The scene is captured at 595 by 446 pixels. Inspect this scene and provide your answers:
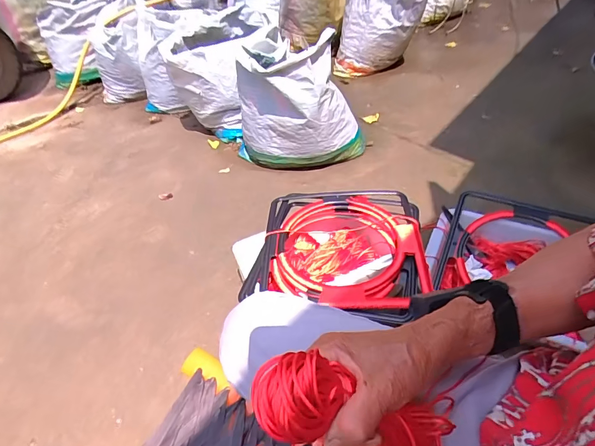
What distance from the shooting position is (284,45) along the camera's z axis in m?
1.349

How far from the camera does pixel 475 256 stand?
2.915 ft

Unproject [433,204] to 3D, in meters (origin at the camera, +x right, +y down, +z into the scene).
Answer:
(0.447, -0.059, 1.229)

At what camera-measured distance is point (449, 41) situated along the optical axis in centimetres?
202.7

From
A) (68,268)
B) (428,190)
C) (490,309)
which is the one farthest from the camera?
(428,190)

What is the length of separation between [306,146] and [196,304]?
0.620 m

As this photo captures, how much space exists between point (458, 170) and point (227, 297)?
862 mm

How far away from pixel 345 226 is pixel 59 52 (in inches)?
78.72

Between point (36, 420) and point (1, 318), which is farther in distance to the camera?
point (1, 318)

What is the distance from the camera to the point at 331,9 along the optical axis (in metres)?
2.051

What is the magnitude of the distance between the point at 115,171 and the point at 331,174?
84.1 centimetres

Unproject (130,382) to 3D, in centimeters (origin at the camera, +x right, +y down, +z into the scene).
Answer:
(-36.1, 34.7, 81.4)

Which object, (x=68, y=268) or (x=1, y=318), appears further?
(x=68, y=268)

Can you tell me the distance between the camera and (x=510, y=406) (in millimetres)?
332

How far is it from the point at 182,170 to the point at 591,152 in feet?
4.725

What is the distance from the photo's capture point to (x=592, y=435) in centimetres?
21.5

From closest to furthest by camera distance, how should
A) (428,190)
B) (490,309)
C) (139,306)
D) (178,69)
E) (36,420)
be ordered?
1. (490,309)
2. (36,420)
3. (139,306)
4. (428,190)
5. (178,69)

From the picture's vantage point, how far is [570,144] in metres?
1.314

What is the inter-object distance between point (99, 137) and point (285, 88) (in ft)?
3.365

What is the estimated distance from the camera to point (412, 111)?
155.7 cm

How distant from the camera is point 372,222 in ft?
2.865

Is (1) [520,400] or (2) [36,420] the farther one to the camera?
(2) [36,420]

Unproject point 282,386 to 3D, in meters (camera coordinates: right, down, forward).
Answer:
(-0.009, 0.101, 0.231)
